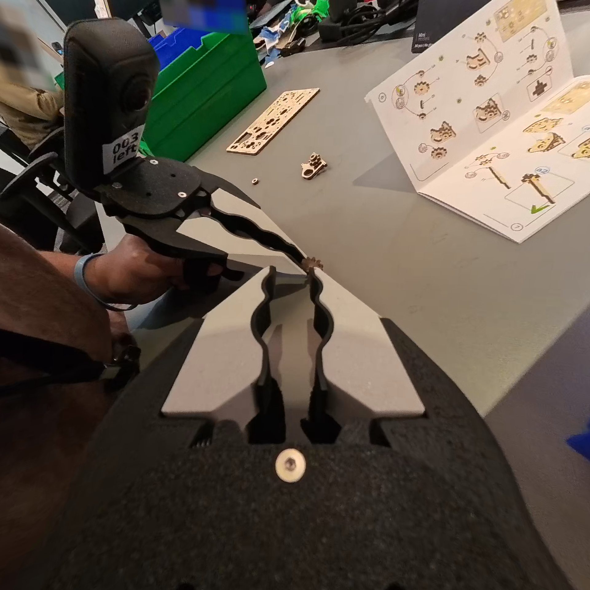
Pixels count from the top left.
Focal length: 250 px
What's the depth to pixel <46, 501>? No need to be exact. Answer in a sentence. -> Pixel <46, 501> sits 0.17 m from the camera.
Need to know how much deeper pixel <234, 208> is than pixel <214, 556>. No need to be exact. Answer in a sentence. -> The additional distance from the camera to pixel <234, 208>, beyond pixel <214, 556>, is 0.17 m.
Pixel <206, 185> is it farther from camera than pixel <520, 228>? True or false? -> True
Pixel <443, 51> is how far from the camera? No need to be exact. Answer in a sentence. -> The image puts pixel <443, 51> at a depth of 0.20 m.
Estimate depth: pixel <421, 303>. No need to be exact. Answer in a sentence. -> As far as I can tell, pixel <421, 303> is 0.17 m from the camera.
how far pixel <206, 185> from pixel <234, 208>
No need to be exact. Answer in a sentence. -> Measured in 3D, the distance from pixel <206, 185> to pixel <234, 208> is 0.03 m.
